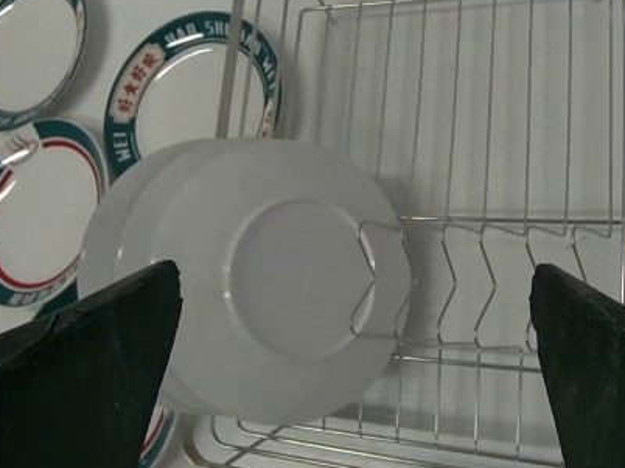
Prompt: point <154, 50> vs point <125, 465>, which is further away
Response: Point <154, 50>.

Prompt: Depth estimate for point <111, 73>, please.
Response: About 66.6 centimeters.

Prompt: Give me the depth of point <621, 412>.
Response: About 9.2 centimeters.

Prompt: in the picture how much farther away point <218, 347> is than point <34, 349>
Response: About 30.0 centimeters.

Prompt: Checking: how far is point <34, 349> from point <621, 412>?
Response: About 9.0 centimeters.

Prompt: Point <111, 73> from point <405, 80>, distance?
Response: About 33.1 centimeters.

